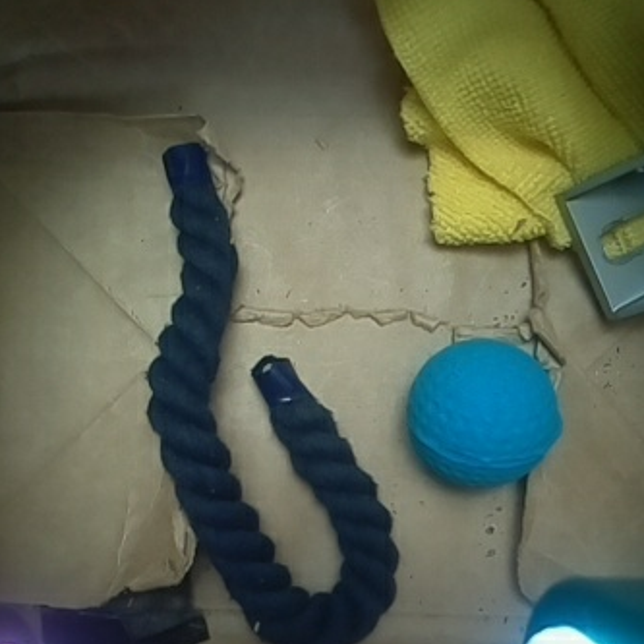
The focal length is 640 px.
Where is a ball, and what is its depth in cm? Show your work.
Position in the image: (484, 416)
Endpoints: (484, 339), (484, 488)
Span in the image = 488 - 339 = 149 px
Real span ≈ 4.1 cm
Depth = focal length * real span / span in the image = 640 * 4.1 / 149 = 17.6 cm
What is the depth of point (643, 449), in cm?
18.8
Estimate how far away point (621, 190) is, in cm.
17.3
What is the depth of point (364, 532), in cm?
18.8
